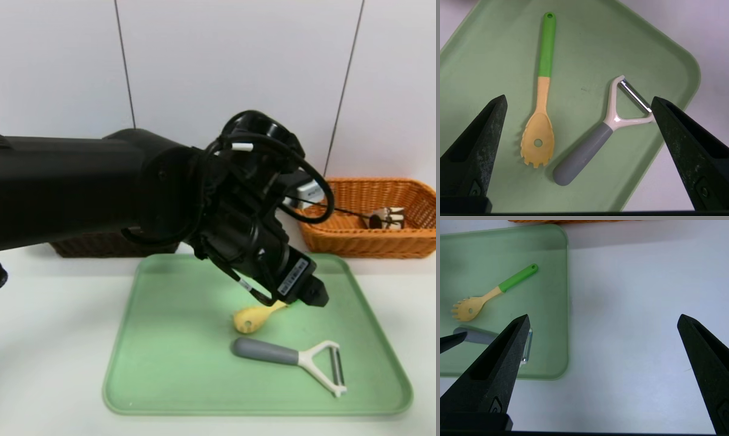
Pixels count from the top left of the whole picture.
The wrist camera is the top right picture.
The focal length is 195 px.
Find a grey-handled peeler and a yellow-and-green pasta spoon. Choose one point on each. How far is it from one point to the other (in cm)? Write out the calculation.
Grey-handled peeler: at (596, 135), depth ≈ 21.6 cm
Yellow-and-green pasta spoon: at (543, 98), depth ≈ 21.6 cm
Difference in the image plane ≈ 7.2 cm
Depth difference = 21.6 - 21.6 = 0.0 cm
Straight-line distance = √(difference in the image plane² + depth difference²) = √(7.2² + 0.0²) = 7.2 cm
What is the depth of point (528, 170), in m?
0.23
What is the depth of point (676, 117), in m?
0.10
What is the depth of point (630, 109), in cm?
23.5
